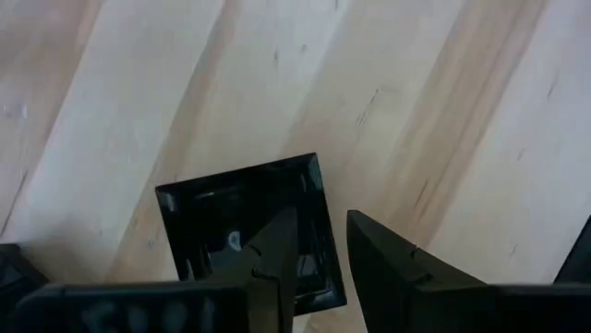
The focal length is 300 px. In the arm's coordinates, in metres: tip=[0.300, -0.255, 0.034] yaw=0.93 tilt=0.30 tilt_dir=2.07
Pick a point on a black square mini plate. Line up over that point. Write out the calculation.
Black square mini plate: at (218, 207)
Going straight down, the gripper lands at: (315, 209)
Error right in the picture ≈ -0.041 m
Error up in the picture ≈ 0.002 m
Picture right, in the arm's axes = (cos(yaw), sin(yaw)) = (cos(0.93), sin(0.93)) = (0.598, 0.802)
Picture up, in the arm's axes = (-sin(yaw), cos(yaw)) = (-0.802, 0.598)
Move = error right × picture right + error up × picture up = -0.041 × (0.598, 0.802) + 0.002 × (-0.802, 0.598) = (-0.026, -0.032) m
New position = tip + move = (0.300, -0.255) + (-0.026, -0.032) = (0.274, -0.287) m
Length of the move = √((-0.026)² + (-0.032)²) = 0.041 m
Lined up before the move (within 0.02 m)? 0.041 ≥ 0.02, so no
